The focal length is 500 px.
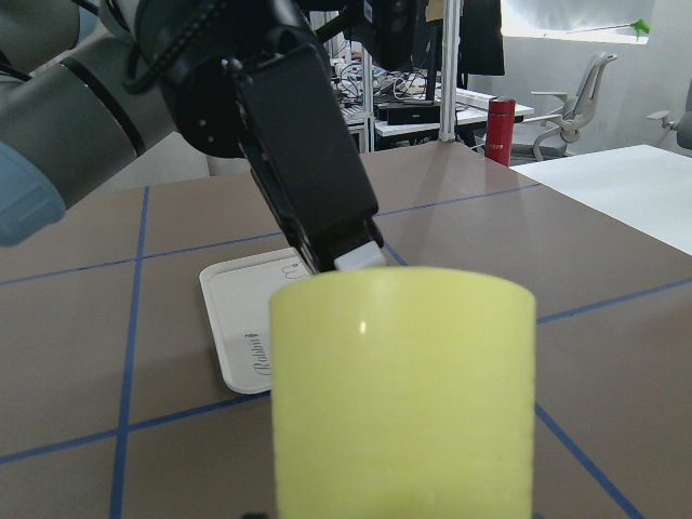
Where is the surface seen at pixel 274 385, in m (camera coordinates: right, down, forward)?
(-0.023, 0.040, 0.155)

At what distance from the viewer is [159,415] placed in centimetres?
51.9

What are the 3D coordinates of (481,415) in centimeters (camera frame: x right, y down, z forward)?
(3.6, 4.2, 13.4)

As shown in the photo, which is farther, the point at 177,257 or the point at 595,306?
the point at 177,257

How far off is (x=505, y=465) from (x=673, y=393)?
0.474m

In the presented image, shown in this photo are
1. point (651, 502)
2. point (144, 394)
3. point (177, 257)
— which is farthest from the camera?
point (177, 257)

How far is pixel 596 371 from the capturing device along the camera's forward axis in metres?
0.540

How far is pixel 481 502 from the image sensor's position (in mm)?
130

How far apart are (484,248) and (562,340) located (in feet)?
0.808

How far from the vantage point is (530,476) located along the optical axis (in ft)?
0.476

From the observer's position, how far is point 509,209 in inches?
37.06

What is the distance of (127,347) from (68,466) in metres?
0.180

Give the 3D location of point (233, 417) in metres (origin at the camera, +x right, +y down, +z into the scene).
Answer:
(-0.117, 0.164, 0.512)

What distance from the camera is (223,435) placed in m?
0.492

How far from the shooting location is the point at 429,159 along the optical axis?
1.242 metres

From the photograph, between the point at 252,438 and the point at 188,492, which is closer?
the point at 188,492

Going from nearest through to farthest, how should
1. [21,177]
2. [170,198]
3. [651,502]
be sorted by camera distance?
[21,177], [651,502], [170,198]

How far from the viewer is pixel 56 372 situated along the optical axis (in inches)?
23.30

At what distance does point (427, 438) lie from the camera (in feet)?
0.424

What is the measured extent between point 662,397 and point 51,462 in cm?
60.1

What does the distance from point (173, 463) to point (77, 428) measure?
12.5 cm

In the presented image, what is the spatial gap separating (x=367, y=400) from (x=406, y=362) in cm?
1.4

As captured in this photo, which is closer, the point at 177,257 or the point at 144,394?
the point at 144,394
